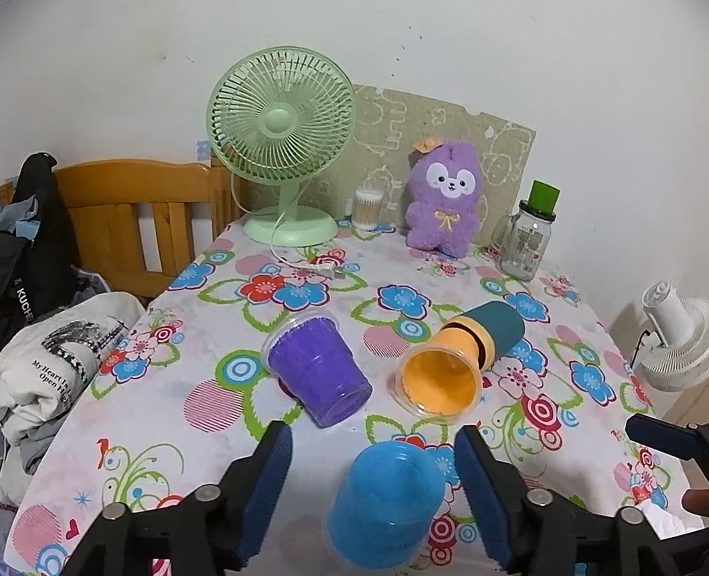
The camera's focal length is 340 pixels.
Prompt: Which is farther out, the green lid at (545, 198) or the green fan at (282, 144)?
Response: The green lid

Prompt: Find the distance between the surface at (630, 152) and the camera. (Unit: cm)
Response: About 53.9 cm

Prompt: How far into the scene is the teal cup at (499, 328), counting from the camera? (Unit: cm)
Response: About 33.9 cm

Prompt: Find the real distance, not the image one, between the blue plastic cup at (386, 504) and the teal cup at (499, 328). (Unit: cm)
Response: About 25.1 cm

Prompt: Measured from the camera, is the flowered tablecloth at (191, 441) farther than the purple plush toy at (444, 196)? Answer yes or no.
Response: No

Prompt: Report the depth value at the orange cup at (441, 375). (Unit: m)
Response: About 0.308 m

